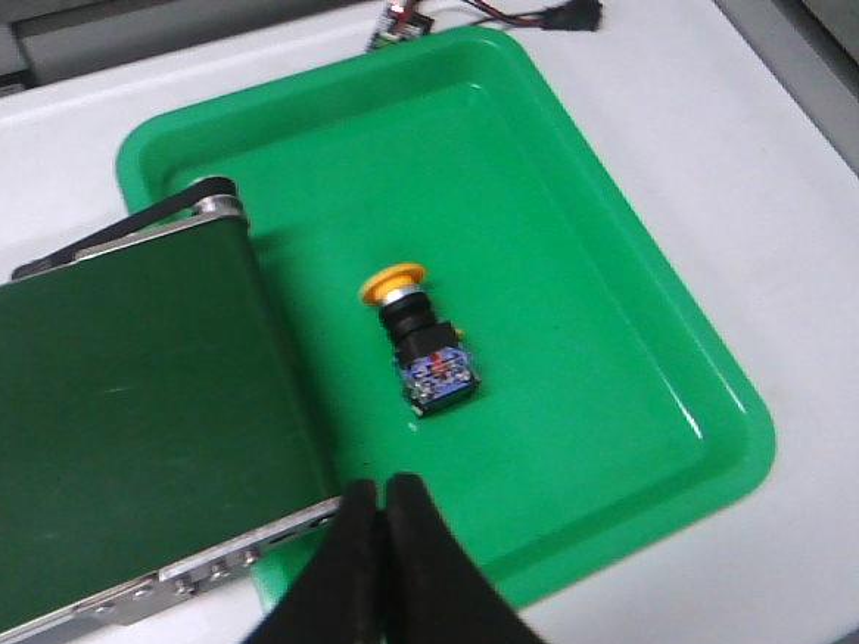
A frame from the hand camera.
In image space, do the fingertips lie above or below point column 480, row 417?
below

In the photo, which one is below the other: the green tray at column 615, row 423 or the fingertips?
the fingertips

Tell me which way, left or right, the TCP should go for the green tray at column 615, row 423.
right

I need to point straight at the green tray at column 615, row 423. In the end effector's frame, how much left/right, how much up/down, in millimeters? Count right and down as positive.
(118, 107)

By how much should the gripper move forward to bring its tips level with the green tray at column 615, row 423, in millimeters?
247

